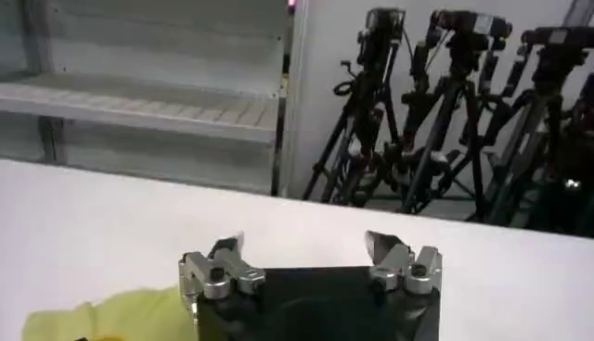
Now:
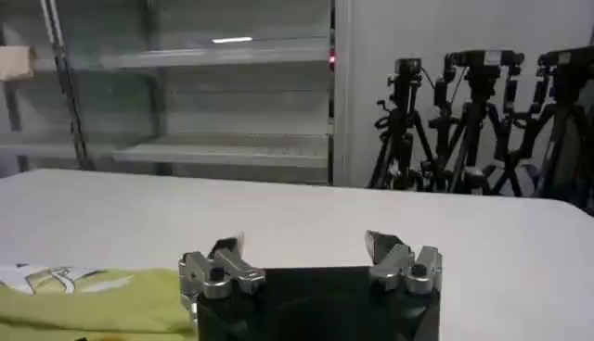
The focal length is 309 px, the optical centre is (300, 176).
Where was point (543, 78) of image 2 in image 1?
[524, 58]
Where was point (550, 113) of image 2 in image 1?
[528, 99]
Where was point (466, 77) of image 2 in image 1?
[448, 44]
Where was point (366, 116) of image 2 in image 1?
[324, 79]
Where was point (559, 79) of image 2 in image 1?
[544, 61]
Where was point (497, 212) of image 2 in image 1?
[545, 267]
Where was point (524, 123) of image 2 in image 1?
[494, 107]
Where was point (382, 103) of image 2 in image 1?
[348, 64]
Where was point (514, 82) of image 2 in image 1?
[495, 59]
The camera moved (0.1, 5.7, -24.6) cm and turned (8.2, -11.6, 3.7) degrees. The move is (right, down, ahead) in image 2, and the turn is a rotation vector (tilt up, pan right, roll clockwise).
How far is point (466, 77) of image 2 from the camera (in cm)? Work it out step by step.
In image 1: (448, 44)
Lens distortion: small
With the camera's turn undone = (448, 44) rotated by (-8.2, 11.6, -3.7) degrees = (515, 69)
Shift in x = 515 - 466 = 49 px
Pixels from centre = 515 - 300 = 215 px
Depth = (focal length · move right - pixels from centre · move ahead) / shift = (309 · 0.1 - 215 · (-24.6)) / 49 = (30.9 - (-5289)) / 49 = 5319.9 / 49 = 108.6 cm
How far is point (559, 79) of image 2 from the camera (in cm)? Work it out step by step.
In image 1: (544, 61)
Lens distortion: small
With the camera's turn undone = (544, 61) rotated by (-8.2, 11.6, -3.7) degrees = (640, 71)
Shift in x = 640 - 559 = 81 px
Pixels from centre = 640 - 300 = 340 px
Depth = (focal length · move right - pixels from centre · move ahead) / shift = (309 · 0.1 - 340 · (-24.6)) / 81 = (30.9 - (-8364)) / 81 = 8394.9 / 81 = 103.6 cm
